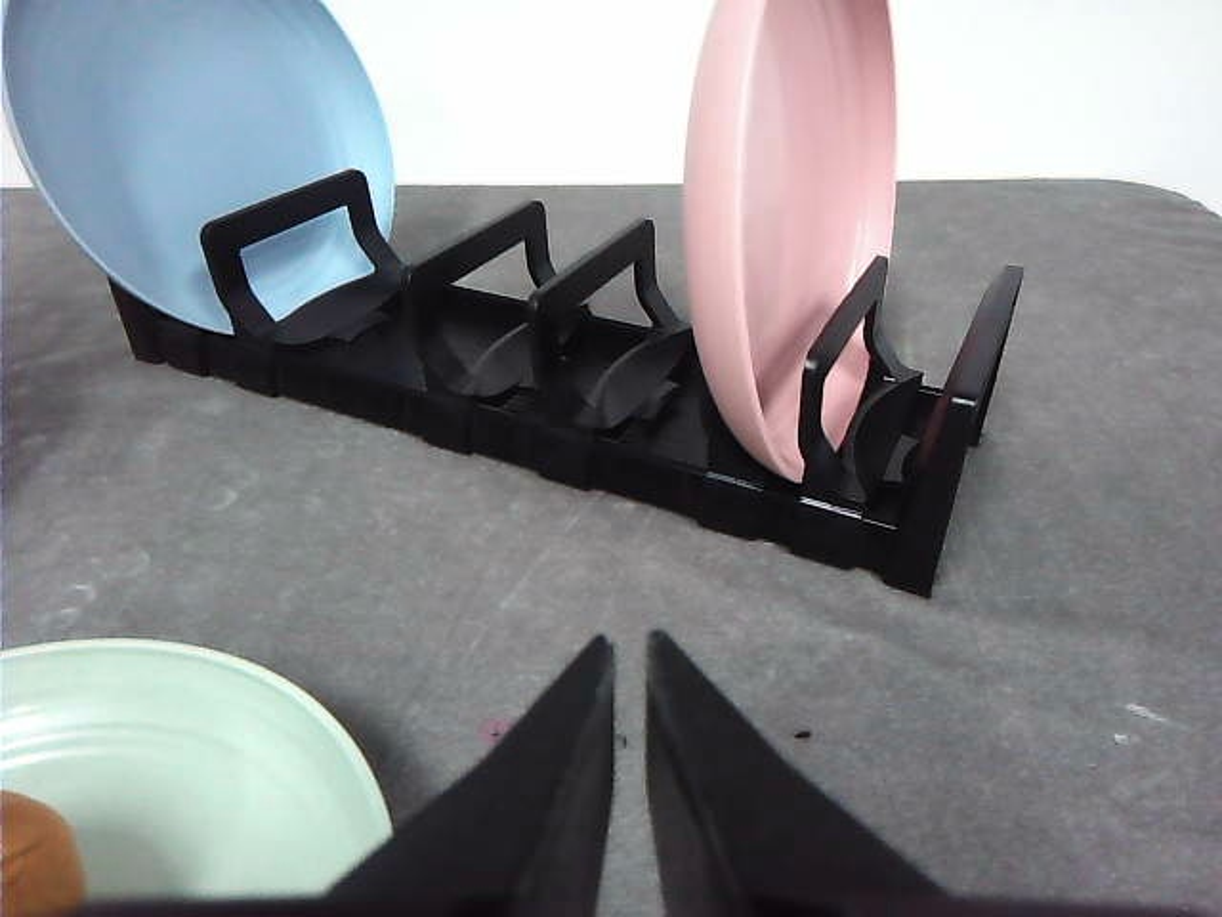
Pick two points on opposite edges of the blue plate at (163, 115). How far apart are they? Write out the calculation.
Physical size ≈ 18.4 cm
Opposite edges: (27, 166), (392, 166)
Apparent size = 392 - 27 = 365 px
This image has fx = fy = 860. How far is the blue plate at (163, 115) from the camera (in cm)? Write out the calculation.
Distance = focal length · physical size / apparent size = 860 · 18.4 / 365 = 43.4 cm
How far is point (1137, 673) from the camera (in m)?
0.274
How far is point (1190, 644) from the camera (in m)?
0.284
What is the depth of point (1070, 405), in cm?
41.0
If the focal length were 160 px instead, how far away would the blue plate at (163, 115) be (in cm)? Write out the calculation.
Distance = focal length · physical size / apparent size = 160 · 18.4 / 365 = 8.1 cm
